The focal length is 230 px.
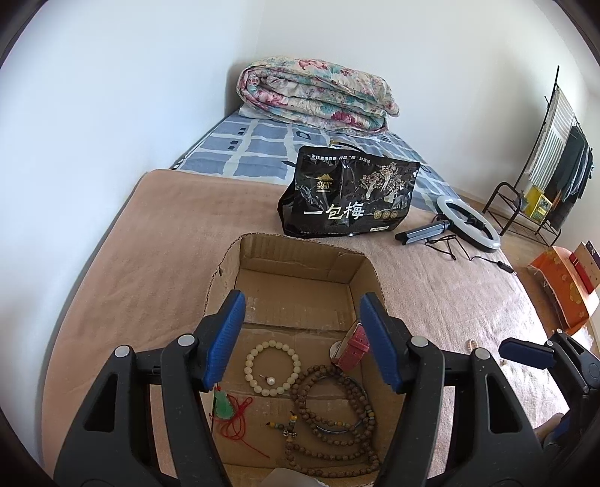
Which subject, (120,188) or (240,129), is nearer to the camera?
(120,188)

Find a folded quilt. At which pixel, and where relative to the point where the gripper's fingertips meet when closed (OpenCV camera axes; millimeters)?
(315,94), offset (64, -653, 739)

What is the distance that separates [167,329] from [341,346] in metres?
0.193

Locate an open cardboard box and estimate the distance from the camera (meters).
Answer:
[225, 270], 0.235 meters

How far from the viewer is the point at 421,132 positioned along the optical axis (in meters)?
1.427

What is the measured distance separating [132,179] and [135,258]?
185 mm

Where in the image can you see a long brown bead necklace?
(338, 412)

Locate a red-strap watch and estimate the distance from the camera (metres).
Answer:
[353,347], 0.193 metres

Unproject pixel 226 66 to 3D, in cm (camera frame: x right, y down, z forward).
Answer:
(-29.4, -66.8, 69.6)

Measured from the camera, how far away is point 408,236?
1.331ft

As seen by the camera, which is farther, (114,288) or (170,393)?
(114,288)

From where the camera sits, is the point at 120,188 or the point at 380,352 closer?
the point at 380,352

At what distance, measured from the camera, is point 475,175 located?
161.5 centimetres

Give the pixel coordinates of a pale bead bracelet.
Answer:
(273, 363)

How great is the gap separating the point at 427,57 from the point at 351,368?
1.792m

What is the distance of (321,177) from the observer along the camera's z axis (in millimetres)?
324

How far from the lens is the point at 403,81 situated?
1.185 m

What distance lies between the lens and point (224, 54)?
627 millimetres

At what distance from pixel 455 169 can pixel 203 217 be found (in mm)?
2021

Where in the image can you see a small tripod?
[467,225]

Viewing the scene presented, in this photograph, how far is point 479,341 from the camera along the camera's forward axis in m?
0.271

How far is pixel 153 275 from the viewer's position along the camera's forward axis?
256mm

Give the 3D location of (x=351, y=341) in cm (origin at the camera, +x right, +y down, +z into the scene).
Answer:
(4.7, 9.8, 19.4)
